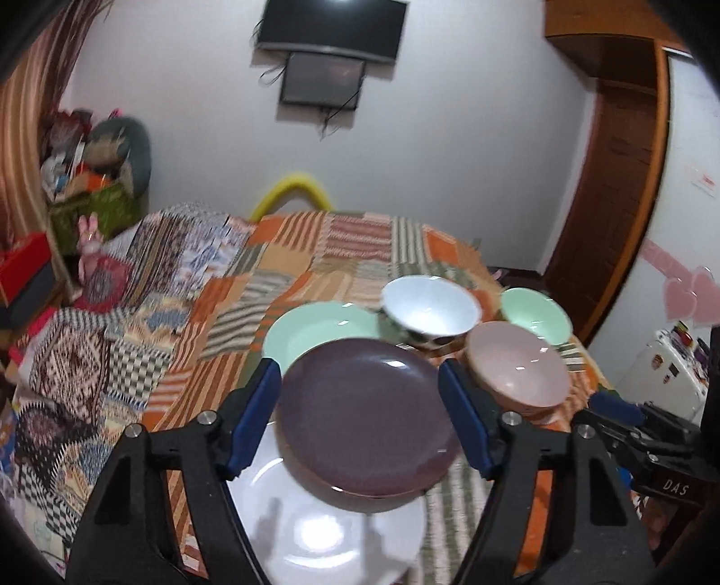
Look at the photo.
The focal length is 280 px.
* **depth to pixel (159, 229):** 67.2 centimetres
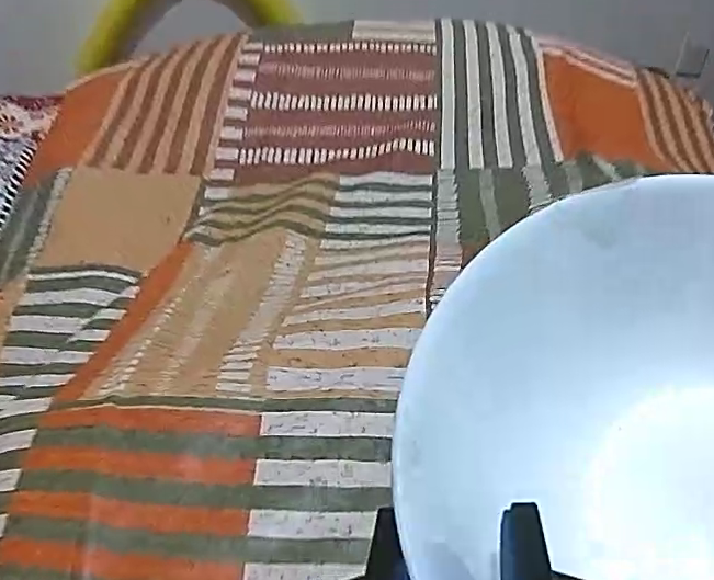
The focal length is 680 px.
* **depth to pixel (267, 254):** 44.6 centimetres
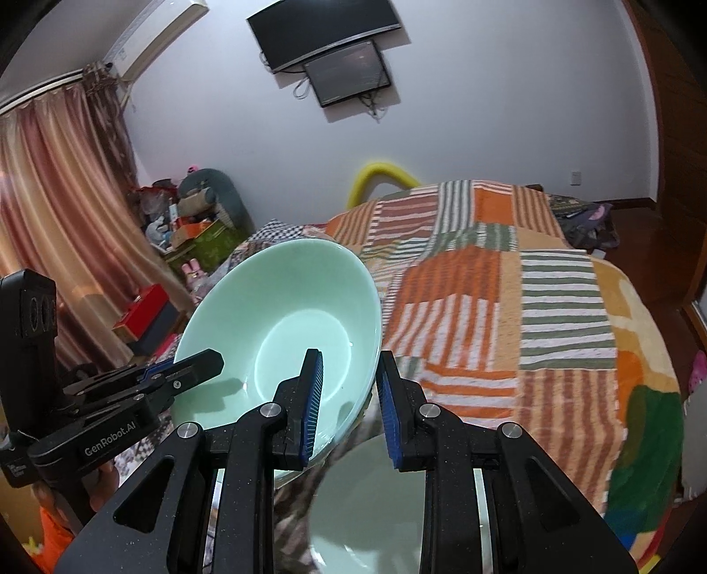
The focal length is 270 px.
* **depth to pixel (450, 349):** 31.1 centimetres
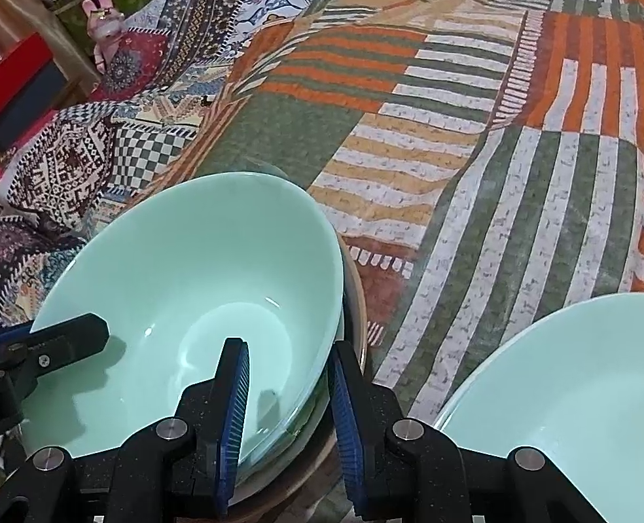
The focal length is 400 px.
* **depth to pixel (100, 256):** 17.6 centimetres
